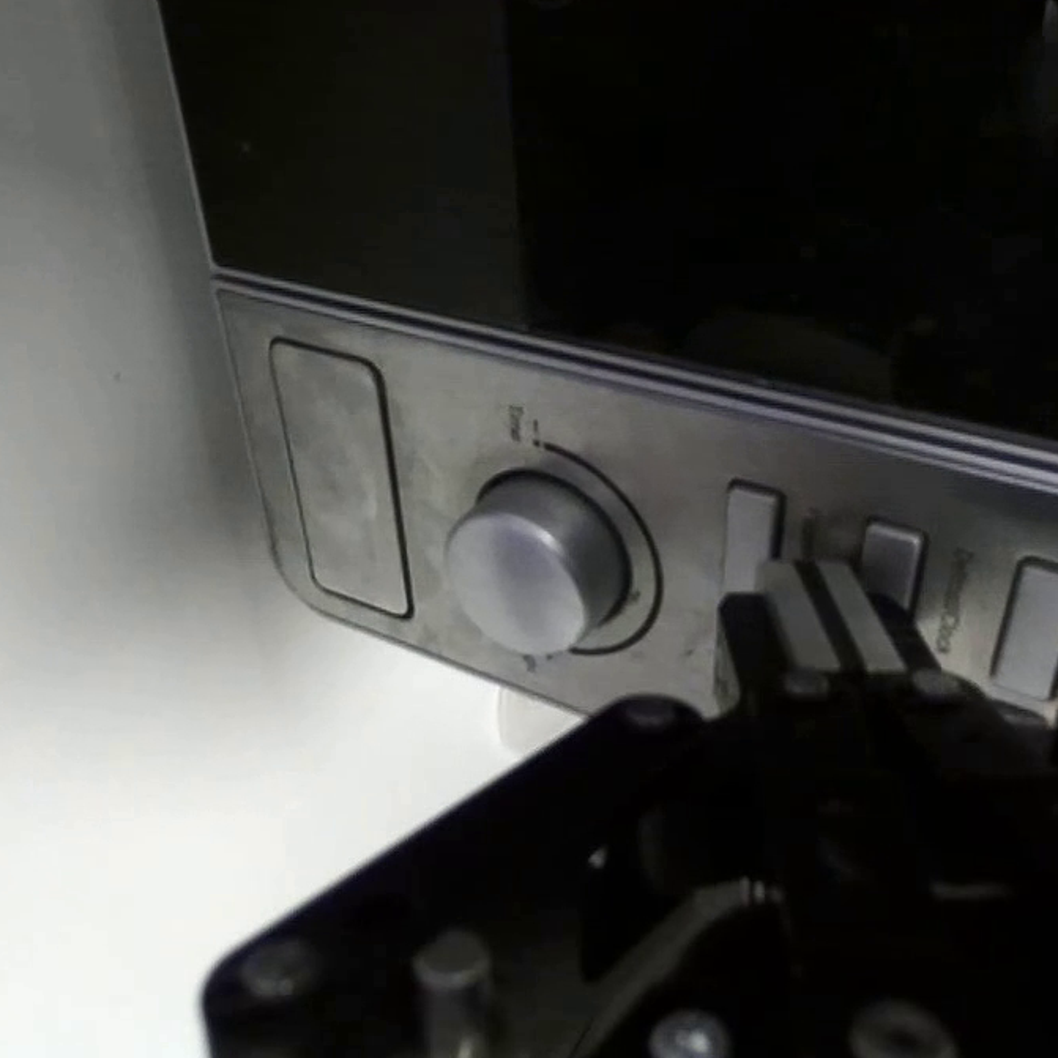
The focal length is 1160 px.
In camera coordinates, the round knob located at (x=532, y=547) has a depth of 18.5 cm.
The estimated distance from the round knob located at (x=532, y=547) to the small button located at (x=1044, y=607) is 7.7 cm.
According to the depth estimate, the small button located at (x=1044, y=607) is 15.2 cm from the camera.
